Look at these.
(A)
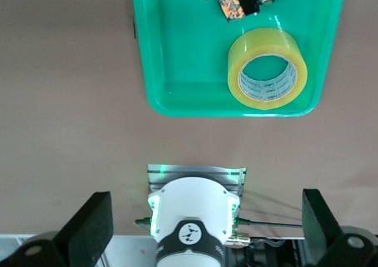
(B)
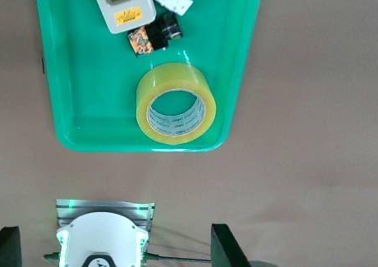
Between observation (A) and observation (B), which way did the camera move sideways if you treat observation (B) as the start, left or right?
left
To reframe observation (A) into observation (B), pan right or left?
right
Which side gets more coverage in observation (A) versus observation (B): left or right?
left
